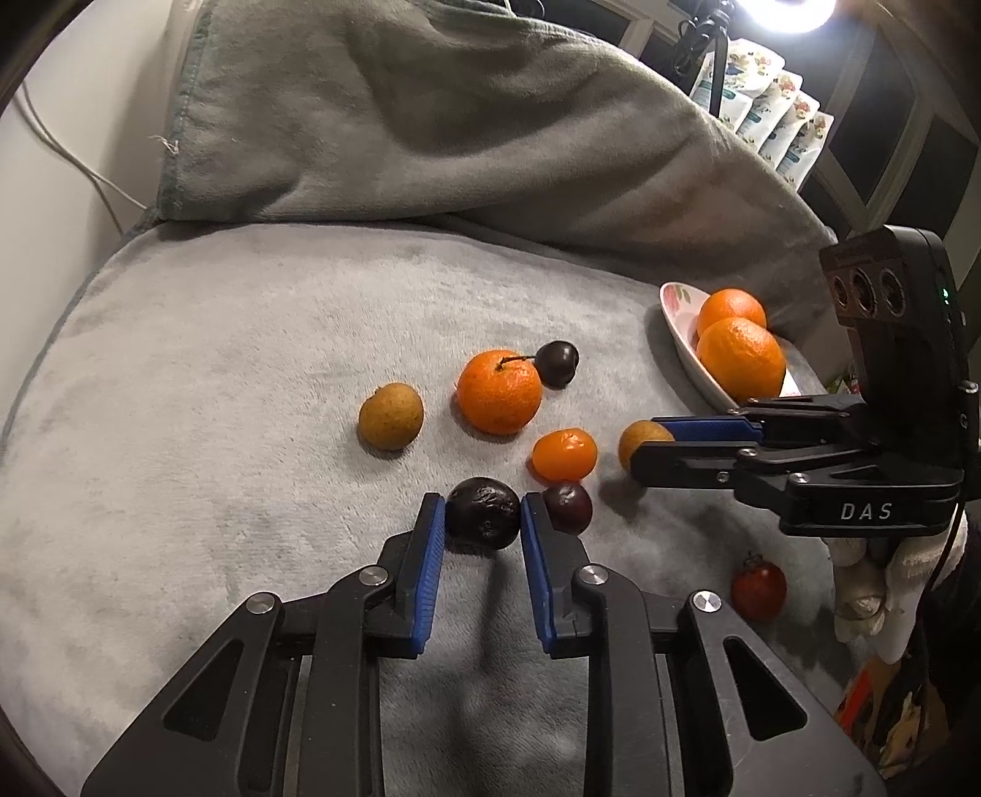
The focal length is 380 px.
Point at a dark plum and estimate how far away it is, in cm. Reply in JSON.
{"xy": [566, 505], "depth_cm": 13.6}
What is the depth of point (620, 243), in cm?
30.6
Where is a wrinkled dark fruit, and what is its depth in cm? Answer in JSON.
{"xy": [482, 512], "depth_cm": 11.7}
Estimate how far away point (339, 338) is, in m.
0.17
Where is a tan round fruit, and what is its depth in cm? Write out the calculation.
Location: (390, 415)
Edge pixels: (368, 397), (412, 441)
Size in pixels = sqrt((412 - 368)**2 + (441 - 397)**2) = 62 px
Actual size ~ 2.3 cm
Depth = focal length * actual size / size in pixels = 380 * 2.3 / 62 = 14.1 cm
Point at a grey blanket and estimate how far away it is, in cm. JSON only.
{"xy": [214, 381], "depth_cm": 13.4}
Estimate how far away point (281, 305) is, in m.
0.17
